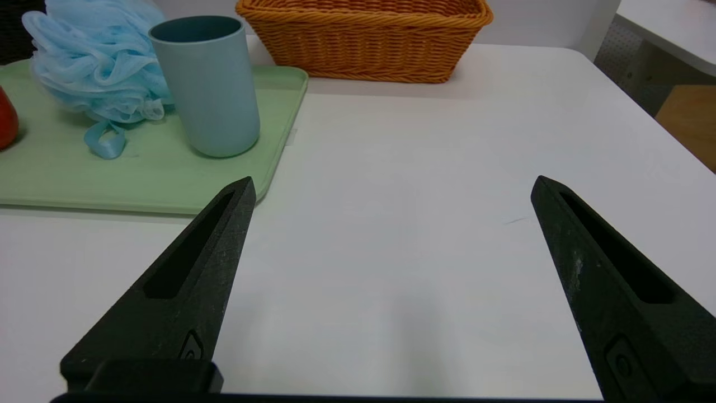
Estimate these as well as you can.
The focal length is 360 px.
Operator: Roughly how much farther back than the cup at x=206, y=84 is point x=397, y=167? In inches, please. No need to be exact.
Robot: 2 inches
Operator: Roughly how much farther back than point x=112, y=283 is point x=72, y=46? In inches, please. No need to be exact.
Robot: 3 inches
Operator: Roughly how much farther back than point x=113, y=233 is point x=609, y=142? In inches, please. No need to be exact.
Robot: 4 inches
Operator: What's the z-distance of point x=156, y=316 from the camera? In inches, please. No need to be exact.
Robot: 3 inches
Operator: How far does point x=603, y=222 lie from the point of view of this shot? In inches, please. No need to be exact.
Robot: 4 inches
